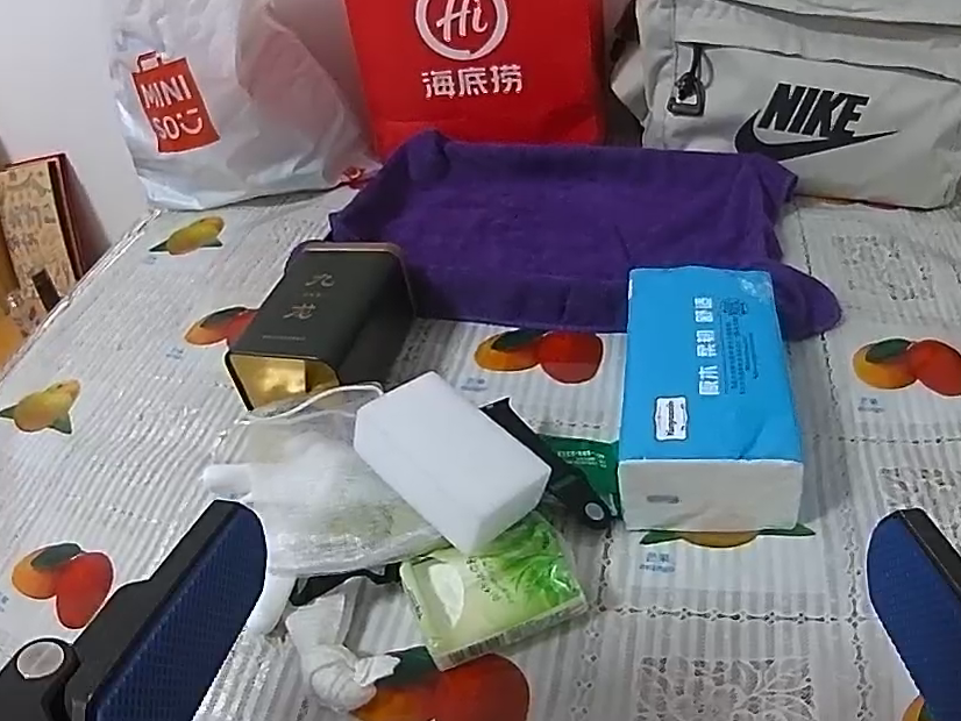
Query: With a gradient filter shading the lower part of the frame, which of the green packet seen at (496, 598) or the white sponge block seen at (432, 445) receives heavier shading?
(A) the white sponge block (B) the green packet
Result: B
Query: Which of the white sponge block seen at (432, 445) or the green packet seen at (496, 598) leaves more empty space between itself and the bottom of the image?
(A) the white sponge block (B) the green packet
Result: A
